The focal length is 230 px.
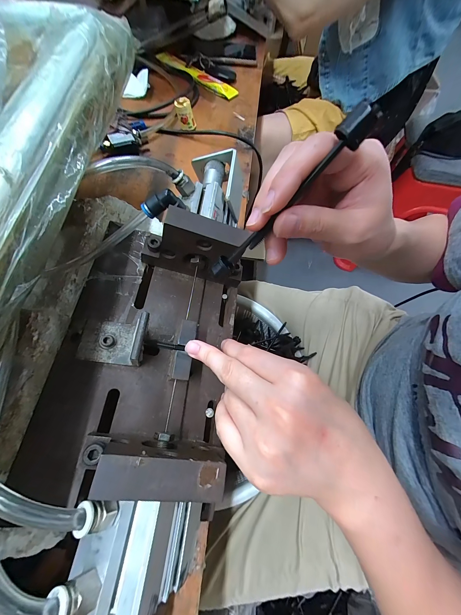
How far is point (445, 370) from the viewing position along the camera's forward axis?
0.192 metres

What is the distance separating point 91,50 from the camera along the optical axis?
0.652 ft

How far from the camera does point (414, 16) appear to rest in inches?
17.97

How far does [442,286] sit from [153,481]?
0.341 m

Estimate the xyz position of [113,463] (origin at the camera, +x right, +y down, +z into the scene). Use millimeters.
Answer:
(-61, 81, 120)

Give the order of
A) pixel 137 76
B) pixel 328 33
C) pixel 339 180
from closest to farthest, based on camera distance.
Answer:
pixel 339 180 < pixel 137 76 < pixel 328 33

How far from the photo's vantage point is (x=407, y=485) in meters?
0.241

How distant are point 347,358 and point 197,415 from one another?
0.292 meters

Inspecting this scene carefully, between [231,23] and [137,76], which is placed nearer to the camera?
[137,76]

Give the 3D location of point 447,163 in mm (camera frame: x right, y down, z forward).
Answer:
(694, -459, 736)

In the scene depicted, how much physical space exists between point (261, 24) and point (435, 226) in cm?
65.8

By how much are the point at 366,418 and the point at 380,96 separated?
0.753m

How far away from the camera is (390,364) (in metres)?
0.291

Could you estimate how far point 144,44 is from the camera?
46.0 centimetres

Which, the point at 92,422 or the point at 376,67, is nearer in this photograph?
the point at 92,422

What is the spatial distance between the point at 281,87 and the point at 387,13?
1.158 feet

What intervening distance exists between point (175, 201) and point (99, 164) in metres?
0.063

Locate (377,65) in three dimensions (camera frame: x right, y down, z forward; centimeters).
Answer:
(33.9, -55.7, 52.9)

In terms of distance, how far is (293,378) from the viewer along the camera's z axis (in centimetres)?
12.6

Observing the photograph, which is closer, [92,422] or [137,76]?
[92,422]

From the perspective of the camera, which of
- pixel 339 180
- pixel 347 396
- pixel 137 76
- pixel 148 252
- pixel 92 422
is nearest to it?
pixel 339 180

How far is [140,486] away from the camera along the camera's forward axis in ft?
0.396

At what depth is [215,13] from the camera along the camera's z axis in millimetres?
389
